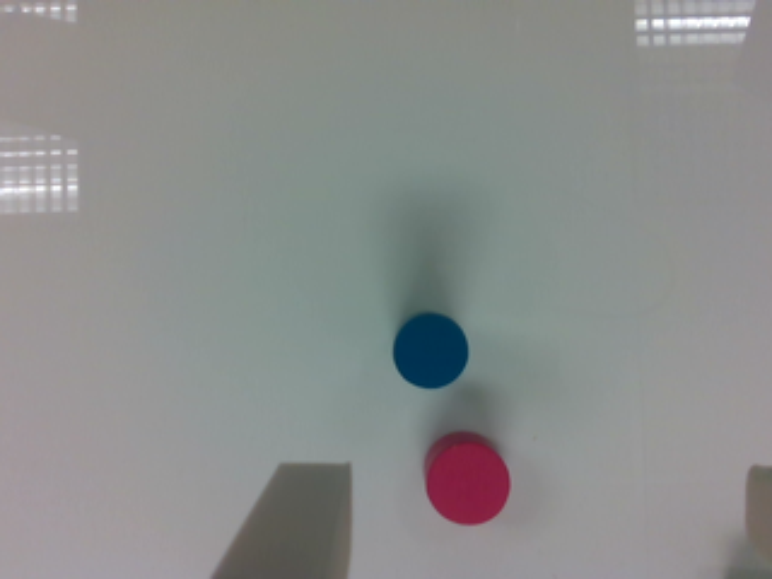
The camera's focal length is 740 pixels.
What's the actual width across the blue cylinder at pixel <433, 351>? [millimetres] Around 28 mm
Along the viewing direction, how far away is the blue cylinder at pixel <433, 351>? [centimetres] Around 28.1 cm
